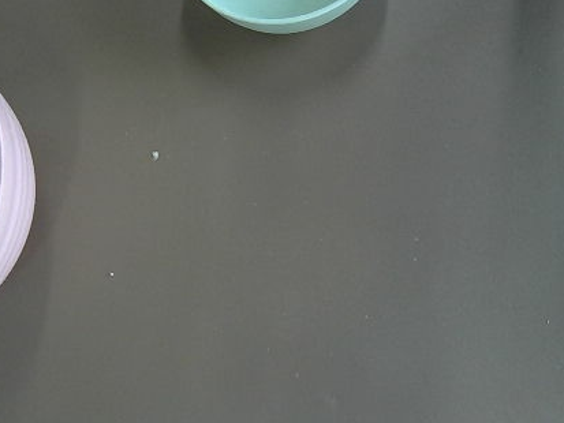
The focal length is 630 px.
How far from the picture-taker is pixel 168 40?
0.42m

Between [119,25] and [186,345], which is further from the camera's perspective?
[119,25]

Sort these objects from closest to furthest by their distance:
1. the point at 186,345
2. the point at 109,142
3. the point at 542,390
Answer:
the point at 542,390 → the point at 186,345 → the point at 109,142

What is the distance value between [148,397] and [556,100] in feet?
1.00

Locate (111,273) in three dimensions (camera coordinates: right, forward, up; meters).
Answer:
(-0.111, 0.406, -0.040)

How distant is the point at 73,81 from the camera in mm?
431

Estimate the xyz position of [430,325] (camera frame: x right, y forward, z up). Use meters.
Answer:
(0.085, 0.371, -0.065)

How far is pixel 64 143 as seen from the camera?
425 millimetres

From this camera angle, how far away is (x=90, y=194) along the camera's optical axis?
1.365ft

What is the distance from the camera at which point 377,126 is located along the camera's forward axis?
0.39 m

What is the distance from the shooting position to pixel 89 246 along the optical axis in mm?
411

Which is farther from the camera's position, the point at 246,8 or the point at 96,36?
the point at 96,36

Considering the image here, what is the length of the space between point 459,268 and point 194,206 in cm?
16.5

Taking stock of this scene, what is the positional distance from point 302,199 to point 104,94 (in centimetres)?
15.6

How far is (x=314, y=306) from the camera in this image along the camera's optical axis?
1.257 feet

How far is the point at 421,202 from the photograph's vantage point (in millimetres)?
382

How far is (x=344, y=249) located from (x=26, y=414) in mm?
228

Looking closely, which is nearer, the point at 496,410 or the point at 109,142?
the point at 496,410

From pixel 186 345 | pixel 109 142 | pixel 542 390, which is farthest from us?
pixel 109 142

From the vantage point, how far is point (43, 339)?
407mm

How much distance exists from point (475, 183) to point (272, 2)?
0.17m

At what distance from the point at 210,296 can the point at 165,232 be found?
51 mm

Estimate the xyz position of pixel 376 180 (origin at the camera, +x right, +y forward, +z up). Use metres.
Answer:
(0.057, 0.388, 0.019)
